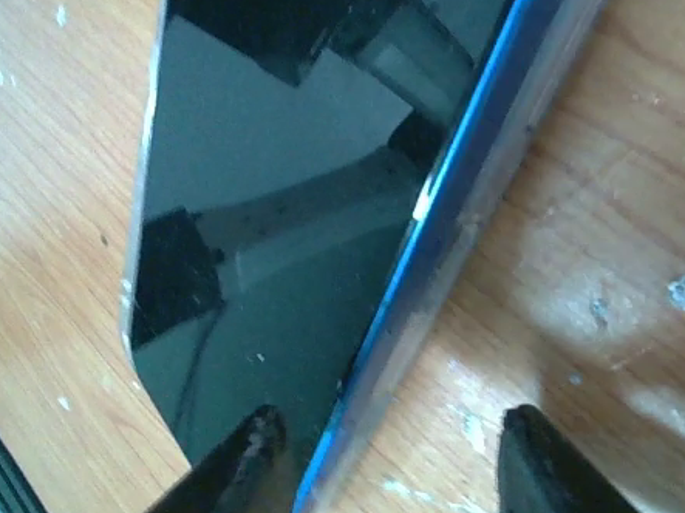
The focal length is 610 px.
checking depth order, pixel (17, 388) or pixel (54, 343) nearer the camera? pixel (54, 343)
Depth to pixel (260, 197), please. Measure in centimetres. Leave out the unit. 11.3
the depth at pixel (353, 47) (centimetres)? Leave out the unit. 8.8
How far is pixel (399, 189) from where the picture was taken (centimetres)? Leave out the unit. 8.8
